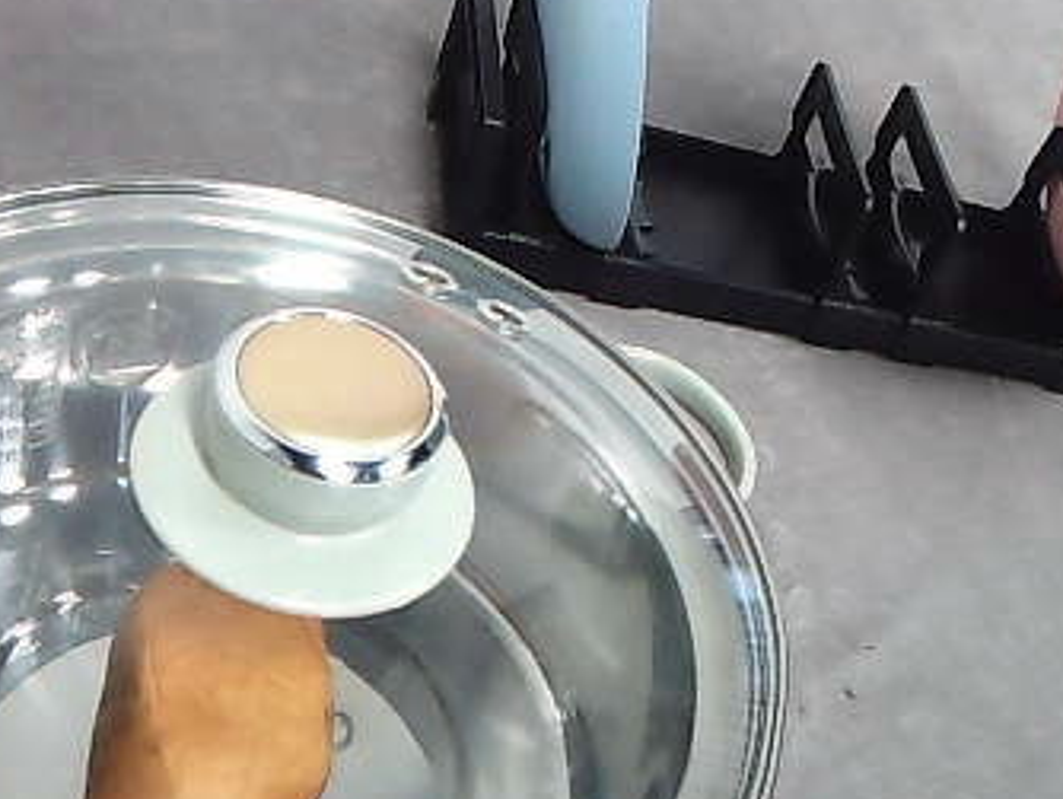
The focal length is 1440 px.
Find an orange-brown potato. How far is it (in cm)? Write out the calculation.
Position in the image: (218, 705)
Edges: (96, 723), (330, 769)
Apparent size = √((330 − 96)² + (769 − 723)²) = 238 px
Physical size ≈ 5.7 cm
Depth = focal length × physical size ÷ apparent size = 1440 × 5.7 ÷ 238 = 34.5 cm
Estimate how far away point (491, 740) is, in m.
0.440
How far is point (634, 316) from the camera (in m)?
0.654
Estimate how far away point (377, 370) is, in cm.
29.2
